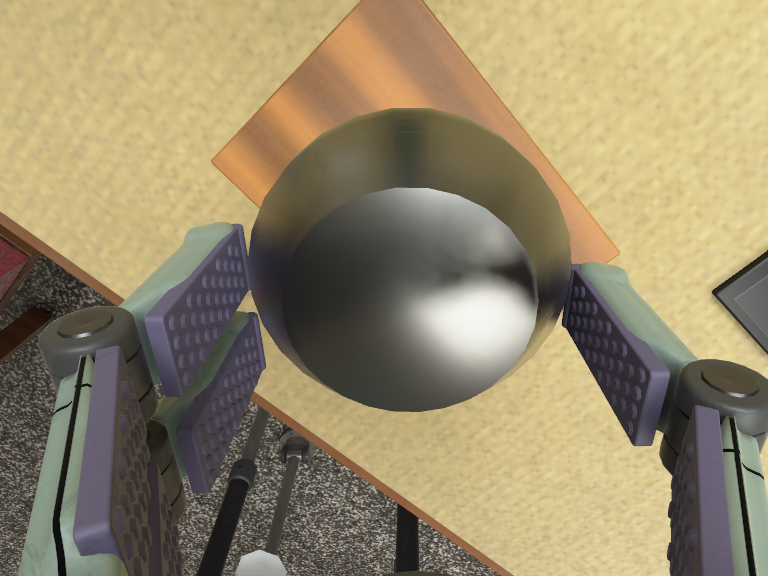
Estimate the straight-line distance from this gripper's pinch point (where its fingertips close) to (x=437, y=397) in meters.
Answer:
0.021

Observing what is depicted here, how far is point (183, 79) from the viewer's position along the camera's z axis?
0.279 meters

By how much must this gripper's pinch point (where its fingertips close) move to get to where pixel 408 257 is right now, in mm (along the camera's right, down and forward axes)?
(-1, -15, -18)

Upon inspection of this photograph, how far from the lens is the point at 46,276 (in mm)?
1180

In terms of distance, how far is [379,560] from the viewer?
1.560 metres

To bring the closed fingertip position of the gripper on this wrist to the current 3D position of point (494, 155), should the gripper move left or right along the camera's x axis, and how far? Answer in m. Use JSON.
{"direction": "right", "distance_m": 0.019}

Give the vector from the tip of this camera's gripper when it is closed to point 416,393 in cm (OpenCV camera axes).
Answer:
(0.2, 1.8, 0.1)

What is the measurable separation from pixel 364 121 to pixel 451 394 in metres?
0.070

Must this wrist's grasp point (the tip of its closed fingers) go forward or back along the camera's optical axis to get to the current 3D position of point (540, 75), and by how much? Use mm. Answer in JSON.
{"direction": "forward", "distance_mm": 139}

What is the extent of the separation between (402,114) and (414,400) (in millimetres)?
70

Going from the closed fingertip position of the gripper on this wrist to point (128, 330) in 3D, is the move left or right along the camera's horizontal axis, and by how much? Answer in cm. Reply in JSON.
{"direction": "left", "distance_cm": 4.9}

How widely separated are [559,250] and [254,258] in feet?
0.247

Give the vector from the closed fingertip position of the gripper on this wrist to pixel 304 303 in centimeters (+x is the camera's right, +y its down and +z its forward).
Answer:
(-2.5, -0.5, -0.9)

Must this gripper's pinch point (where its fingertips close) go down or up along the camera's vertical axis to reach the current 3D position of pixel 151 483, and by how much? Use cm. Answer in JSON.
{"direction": "down", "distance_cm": 2.6}

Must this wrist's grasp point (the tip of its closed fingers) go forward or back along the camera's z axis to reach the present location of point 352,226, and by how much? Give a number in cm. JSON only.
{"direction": "back", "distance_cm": 1.8}

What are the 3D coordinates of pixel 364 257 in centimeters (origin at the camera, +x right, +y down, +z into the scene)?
(-0.4, -0.7, 11.6)

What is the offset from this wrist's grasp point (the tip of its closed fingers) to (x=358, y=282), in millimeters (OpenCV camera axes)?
(-12, -9, -15)

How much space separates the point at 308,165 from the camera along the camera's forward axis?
0.122 m

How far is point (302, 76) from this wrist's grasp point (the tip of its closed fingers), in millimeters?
191

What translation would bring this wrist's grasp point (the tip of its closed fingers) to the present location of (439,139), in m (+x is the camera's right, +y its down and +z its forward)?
(0.006, -0.041, -0.015)
